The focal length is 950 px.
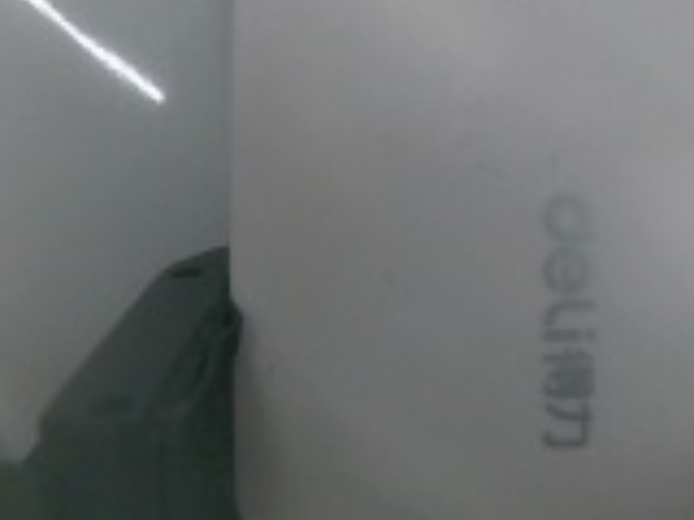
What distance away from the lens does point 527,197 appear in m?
0.08

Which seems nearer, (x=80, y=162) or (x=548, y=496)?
(x=548, y=496)

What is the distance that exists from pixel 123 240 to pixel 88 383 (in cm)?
4.0

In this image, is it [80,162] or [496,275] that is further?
[80,162]

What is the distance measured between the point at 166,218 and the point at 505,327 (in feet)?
0.15

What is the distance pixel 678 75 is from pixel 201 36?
2.18 inches

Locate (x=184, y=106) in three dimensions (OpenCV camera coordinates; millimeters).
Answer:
(-18, -18, 110)

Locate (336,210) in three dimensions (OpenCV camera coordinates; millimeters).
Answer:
(-1, -4, 84)

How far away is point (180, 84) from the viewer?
0.362 feet

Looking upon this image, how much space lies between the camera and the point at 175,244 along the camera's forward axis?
0.11 metres

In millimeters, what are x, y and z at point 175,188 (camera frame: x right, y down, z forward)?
(-19, -8, 111)

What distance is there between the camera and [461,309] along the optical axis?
82mm

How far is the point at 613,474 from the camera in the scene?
8.0cm

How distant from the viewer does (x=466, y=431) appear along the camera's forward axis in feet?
0.27

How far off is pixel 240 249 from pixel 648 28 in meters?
0.04

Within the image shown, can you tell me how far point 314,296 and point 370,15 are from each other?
0.03 metres

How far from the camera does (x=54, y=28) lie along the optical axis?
0.11 m

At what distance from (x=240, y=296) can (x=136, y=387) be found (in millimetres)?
15

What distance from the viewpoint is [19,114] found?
114 millimetres

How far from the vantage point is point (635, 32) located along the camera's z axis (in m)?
0.08

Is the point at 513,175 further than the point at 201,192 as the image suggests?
No
